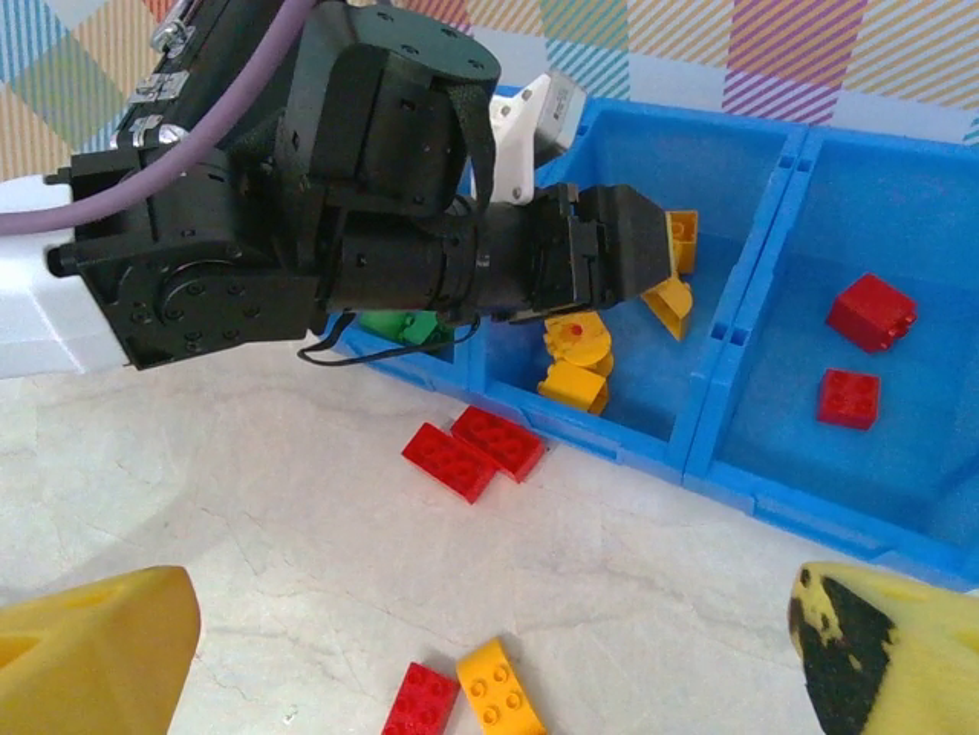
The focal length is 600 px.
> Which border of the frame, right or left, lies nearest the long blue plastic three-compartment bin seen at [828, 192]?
right
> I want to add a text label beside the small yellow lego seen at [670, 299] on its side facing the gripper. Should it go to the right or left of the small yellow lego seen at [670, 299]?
left
